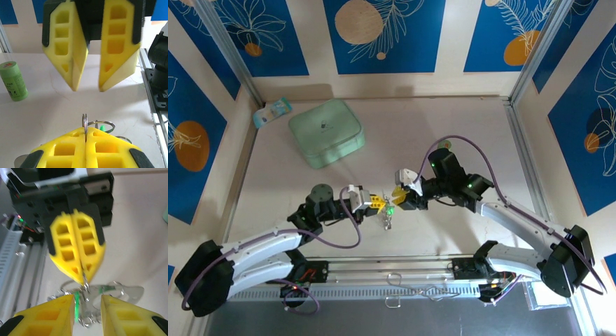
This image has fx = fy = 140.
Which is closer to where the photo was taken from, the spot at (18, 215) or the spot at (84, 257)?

the spot at (84, 257)

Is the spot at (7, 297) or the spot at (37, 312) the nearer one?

the spot at (37, 312)

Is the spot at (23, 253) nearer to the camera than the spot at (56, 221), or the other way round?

the spot at (56, 221)

